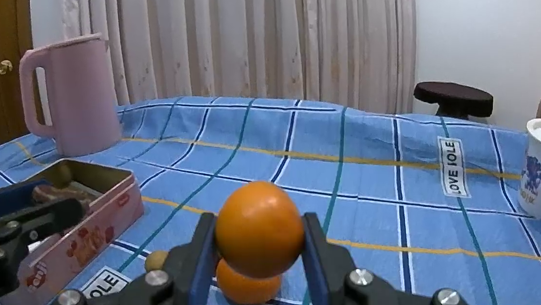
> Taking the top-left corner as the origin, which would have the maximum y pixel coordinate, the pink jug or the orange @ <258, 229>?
the orange
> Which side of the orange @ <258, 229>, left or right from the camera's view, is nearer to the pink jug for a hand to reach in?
left
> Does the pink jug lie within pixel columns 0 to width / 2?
yes
